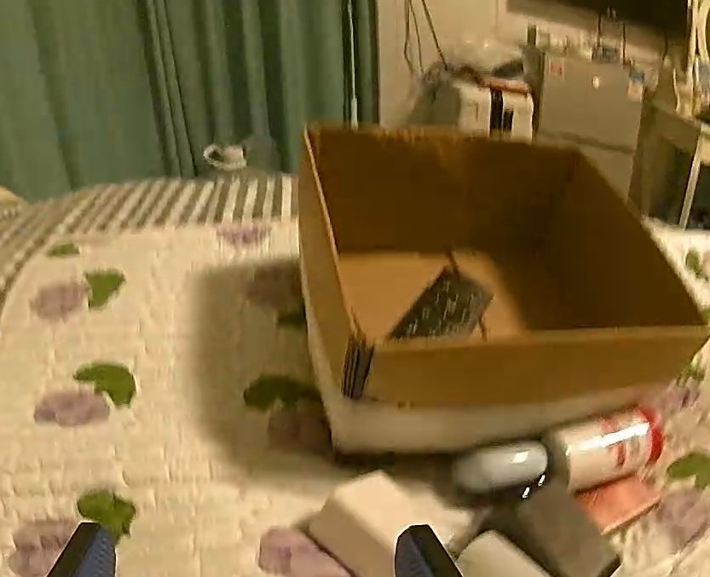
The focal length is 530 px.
Q1. Quick one: depth of the spot at x=550, y=493?
A1. 23.2cm.

Q2. Work out how far the spot at x=567, y=312 is from the camera's viewpoint.
A2. 38.5cm.

Q3. So how far is the spot at x=33, y=60 from the spot at x=0, y=331?
A3. 121.6cm.

Q4. If I drew a straight line from the spot at x=557, y=455 to the spot at x=337, y=446, how long would it be?
A4. 11.9cm.

Q5. distance from camera to the spot at x=337, y=446?
A5. 25.8cm.

